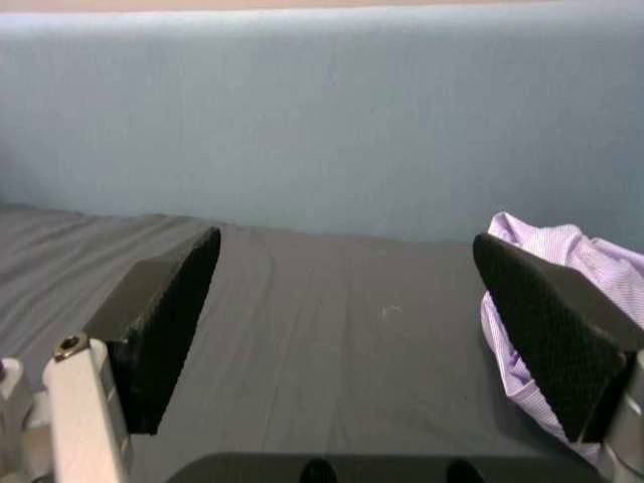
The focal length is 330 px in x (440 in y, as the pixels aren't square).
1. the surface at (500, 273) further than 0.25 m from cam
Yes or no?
No.
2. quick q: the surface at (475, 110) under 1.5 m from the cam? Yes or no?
Yes.
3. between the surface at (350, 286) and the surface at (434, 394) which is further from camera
The surface at (350, 286).
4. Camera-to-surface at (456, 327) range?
0.432 m.
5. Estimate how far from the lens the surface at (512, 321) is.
0.105 m.
